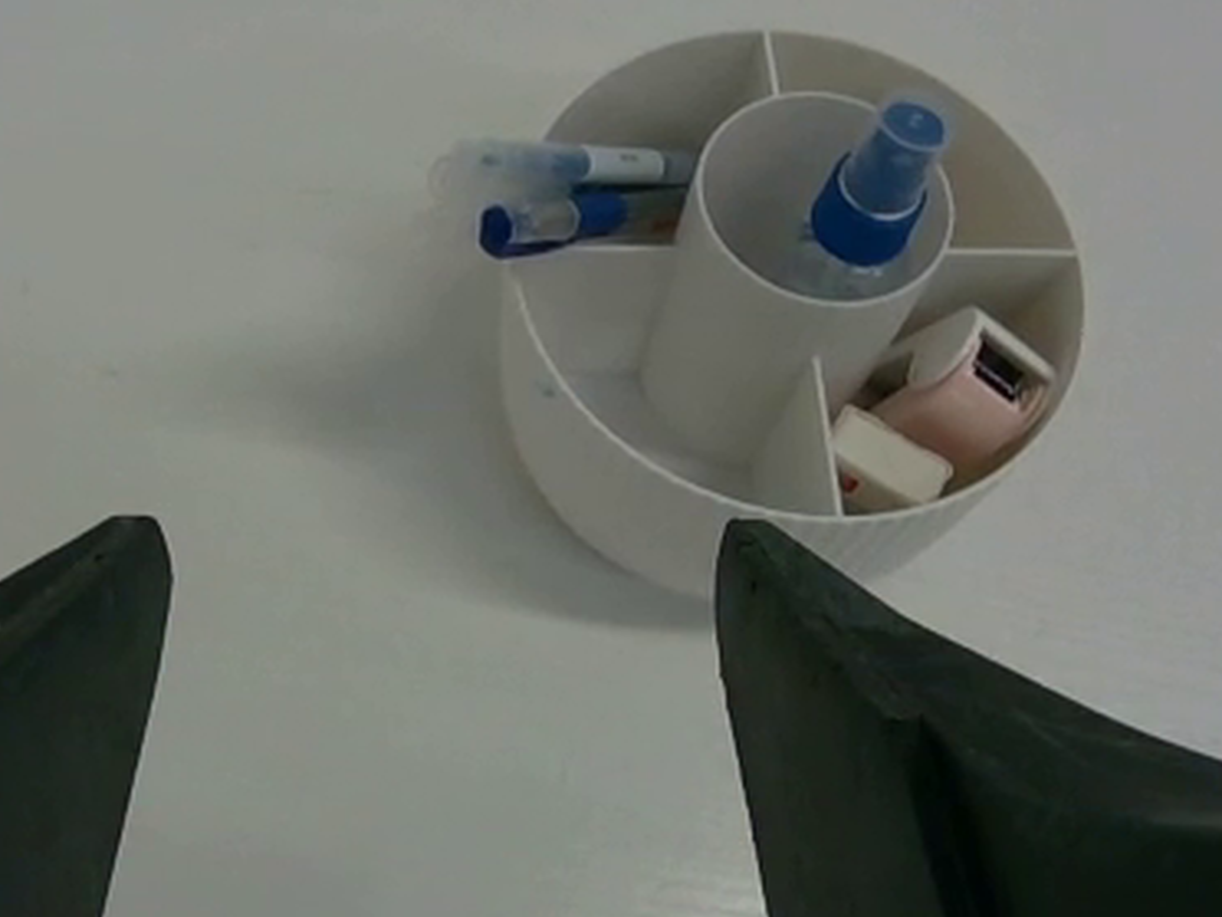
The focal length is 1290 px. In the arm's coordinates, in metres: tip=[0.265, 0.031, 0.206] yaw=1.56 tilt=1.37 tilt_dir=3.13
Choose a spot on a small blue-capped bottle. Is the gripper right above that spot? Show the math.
Small blue-capped bottle: at (865, 211)
Where the gripper would land: (439, 839)
Gap right in the picture ~ 0.092 m
Gap up in the picture ~ 0.115 m
Picture right, in the arm's axes = (cos(yaw), sin(yaw)) = (cos(1.56), sin(1.56)) = (0.011, 1.000)
Picture up, in the arm's axes = (-sin(yaw), cos(yaw)) = (-1.000, 0.011)
Move = gap right * picture right + gap up * picture up = 0.092 * (0.011, 1.000) + 0.115 * (-1.000, 0.011) = (-0.114, 0.093) m
Goal = tip + move = (0.265, 0.031) + (-0.114, 0.093) = (0.151, 0.124) m
Length of the move = sqrt((-0.114)**2 + 0.093**2) = 0.147 m
Lined up (within 0.02 m)? 0.147 >= 0.02, so no
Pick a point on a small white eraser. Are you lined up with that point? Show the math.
Small white eraser: at (888, 474)
Where the gripper would land: (439, 839)
Gap right in the picture ~ 0.107 m
Gap up in the picture ~ 0.074 m
Picture right, in the arm's axes = (cos(yaw), sin(yaw)) = (cos(1.56), sin(1.56)) = (0.011, 1.000)
Picture up, in the arm's axes = (-sin(yaw), cos(yaw)) = (-1.000, 0.011)
Move = gap right * picture right + gap up * picture up = 0.107 * (0.011, 1.000) + 0.074 * (-1.000, 0.011) = (-0.073, 0.108) m
Goal = tip + move = (0.265, 0.031) + (-0.073, 0.108) = (0.192, 0.139) m
Length of the move = sqrt((-0.073)**2 + 0.108**2) = 0.130 m
Lined up (within 0.02 m)? 0.130 >= 0.02, so no
